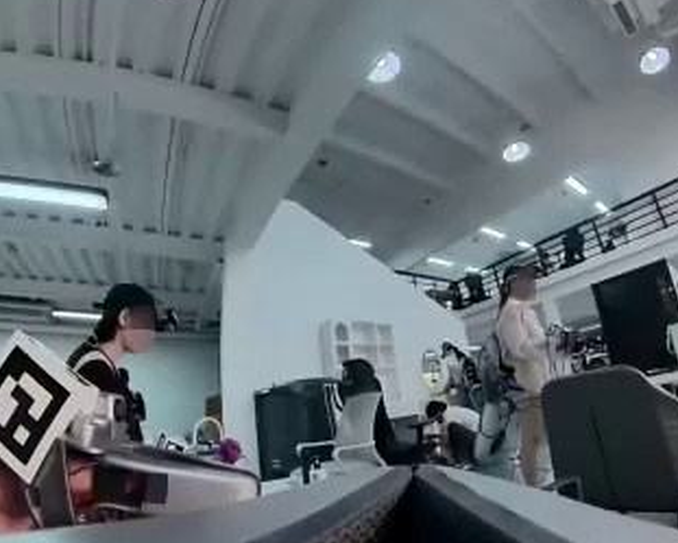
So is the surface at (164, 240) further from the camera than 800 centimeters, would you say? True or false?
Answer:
False.
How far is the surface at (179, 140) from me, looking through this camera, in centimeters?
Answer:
231.8 centimeters.
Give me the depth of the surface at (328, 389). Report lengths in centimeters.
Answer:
263.4 centimeters.
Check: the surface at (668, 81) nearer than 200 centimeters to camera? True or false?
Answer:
False.
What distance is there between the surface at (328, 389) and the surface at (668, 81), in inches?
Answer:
281.1 inches.
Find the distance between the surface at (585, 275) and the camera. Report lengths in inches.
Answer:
193.9 inches.
